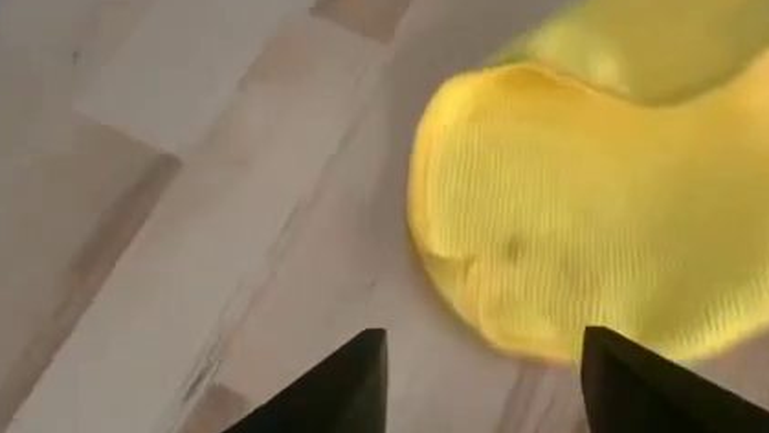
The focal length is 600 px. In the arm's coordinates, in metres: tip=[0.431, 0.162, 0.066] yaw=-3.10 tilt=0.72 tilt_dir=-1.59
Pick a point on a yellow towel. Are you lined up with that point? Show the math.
Yellow towel: pixel (634, 158)
Where the gripper would land, going straight down: (458, 400)
Gap right in the image: about 0.060 m
Gap up in the image: about 0.079 m
Image right, in the arm's axes = (cos(yaw), sin(yaw)) = (cos(-3.10), sin(-3.10)) = (-0.999, -0.042)
Image up, in the arm's axes = (-sin(yaw), cos(yaw)) = (0.042, -0.999)
Move = gap right * image right + gap up * image up = 0.060 * (-0.999, -0.042) + 0.079 * (0.042, -0.999) = (-0.057, -0.081) m
New position = tip + move = (0.431, 0.162) + (-0.057, -0.081) = (0.374, 0.081) m
Length of the move = sqrt((-0.057)^2 + (-0.081)^2) = 0.099 m
Lined up (within 0.02 m)? 0.099 >= 0.02, so no
